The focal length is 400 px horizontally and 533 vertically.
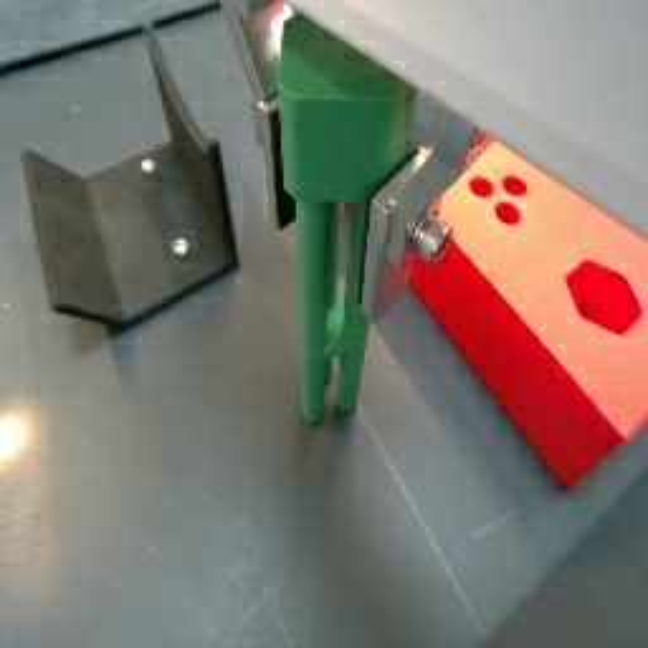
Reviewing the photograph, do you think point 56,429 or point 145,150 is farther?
point 145,150

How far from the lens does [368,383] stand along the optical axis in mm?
229

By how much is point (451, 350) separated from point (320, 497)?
0.104 metres

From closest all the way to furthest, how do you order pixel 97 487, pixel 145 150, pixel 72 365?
pixel 97 487 < pixel 72 365 < pixel 145 150

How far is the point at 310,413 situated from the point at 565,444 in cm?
12.6

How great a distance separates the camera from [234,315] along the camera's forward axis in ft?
0.823

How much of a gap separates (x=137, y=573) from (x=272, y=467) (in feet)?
0.237

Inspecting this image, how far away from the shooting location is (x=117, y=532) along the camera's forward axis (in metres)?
0.192

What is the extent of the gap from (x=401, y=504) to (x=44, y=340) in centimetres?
22.4

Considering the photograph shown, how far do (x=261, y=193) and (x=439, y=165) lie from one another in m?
0.220

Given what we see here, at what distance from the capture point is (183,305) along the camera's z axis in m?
0.254

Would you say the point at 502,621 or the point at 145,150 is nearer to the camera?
the point at 502,621

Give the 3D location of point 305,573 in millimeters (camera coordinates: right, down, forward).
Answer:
(-5, 88, 184)

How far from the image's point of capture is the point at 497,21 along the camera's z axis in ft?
0.208

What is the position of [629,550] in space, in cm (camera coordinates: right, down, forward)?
(13.6, 7.4, 17.1)

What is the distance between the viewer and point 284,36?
4.27 inches

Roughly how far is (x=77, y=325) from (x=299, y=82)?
0.212 m

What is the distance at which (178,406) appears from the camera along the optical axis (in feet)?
0.729

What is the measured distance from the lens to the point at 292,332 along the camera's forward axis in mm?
245

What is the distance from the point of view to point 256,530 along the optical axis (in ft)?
0.633

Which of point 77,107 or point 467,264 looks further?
point 77,107

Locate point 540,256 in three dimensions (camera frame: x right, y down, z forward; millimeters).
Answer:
(118, -26, 207)

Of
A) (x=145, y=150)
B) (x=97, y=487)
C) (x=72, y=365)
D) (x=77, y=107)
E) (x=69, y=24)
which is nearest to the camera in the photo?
(x=97, y=487)
